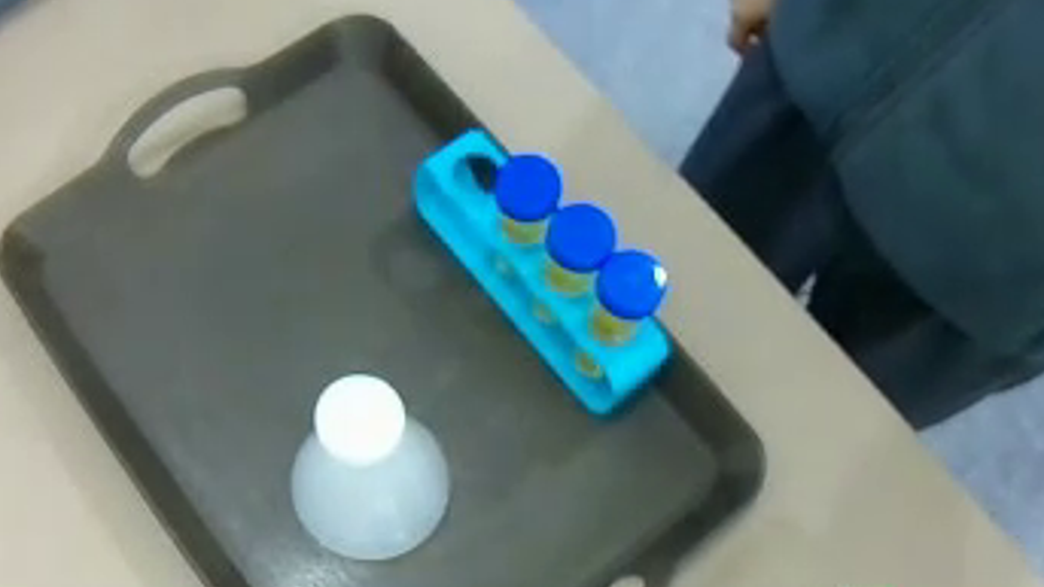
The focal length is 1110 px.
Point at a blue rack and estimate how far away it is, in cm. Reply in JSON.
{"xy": [448, 199], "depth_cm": 61.4}
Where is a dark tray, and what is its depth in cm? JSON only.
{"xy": [199, 293], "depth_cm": 62.8}
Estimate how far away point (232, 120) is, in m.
0.675
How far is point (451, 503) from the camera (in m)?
0.597
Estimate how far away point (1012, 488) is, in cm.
160.8
